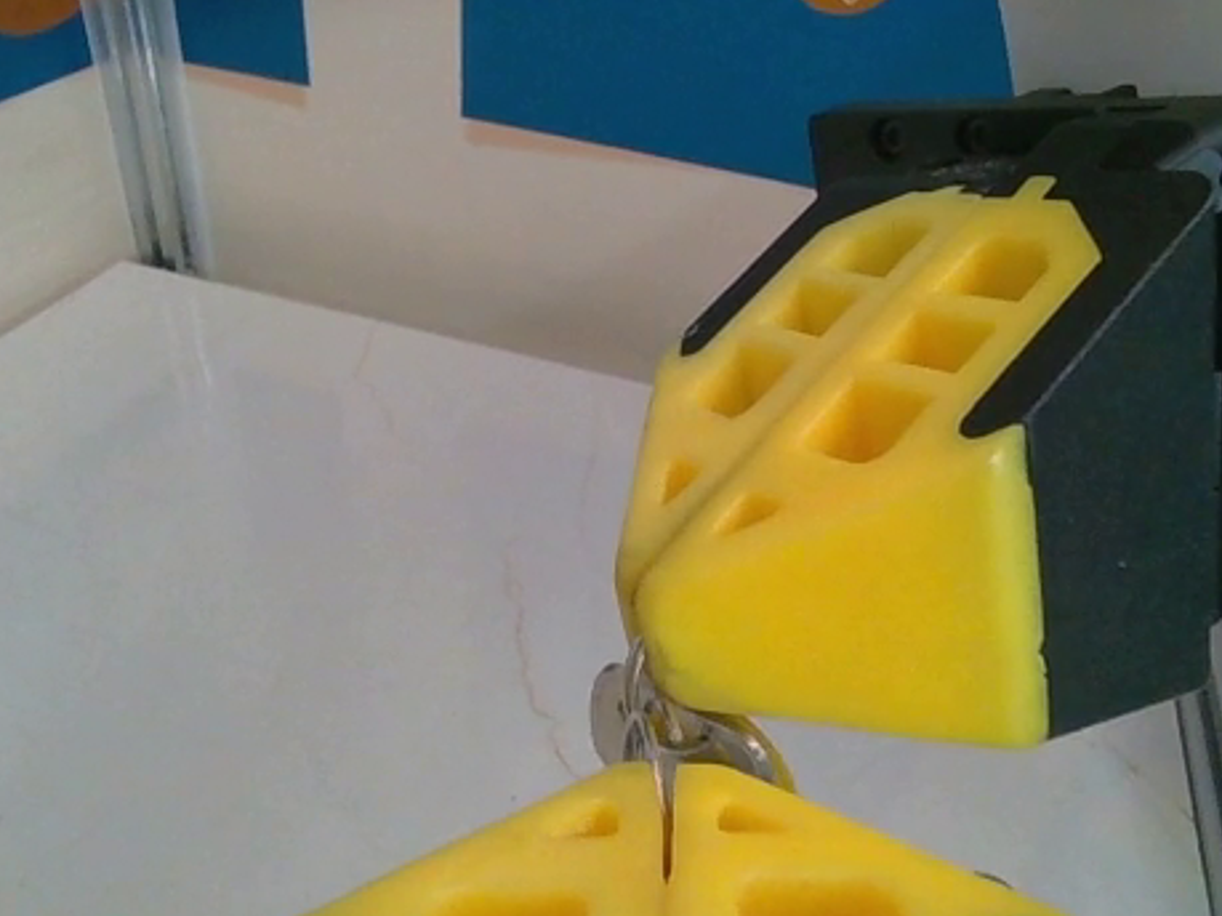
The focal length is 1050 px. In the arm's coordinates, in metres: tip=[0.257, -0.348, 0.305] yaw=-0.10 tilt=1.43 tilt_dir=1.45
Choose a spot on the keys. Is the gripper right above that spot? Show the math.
Keys: pixel (664, 794)
Spot straight below the gripper: below the image
Gap right in the image ≈ -0.001 m
Gap up in the image ≈ -0.005 m (measured parallel to the ground, though from here the point appears above the landing spot)
Image right, in the arm's axes = (cos(yaw), sin(yaw)) = (cos(-0.10), sin(-0.10)) = (0.995, -0.100)
Image up, in the arm's axes = (-sin(yaw), cos(yaw)) = (0.100, 0.995)
Move = gap right × image right + gap up × image up = -0.001 × (0.995, -0.100) + (-0.005) × (0.100, 0.995) = (-0.001, -0.005) m
Goal = tip + move = (0.257, -0.348) + (-0.001, -0.005) = (0.256, -0.353) m
Distance to move = √((-0.001)² + (-0.005)²) = 0.005 m
Lined up (within 0.02 m)? 0.005 < 0.02, so yes
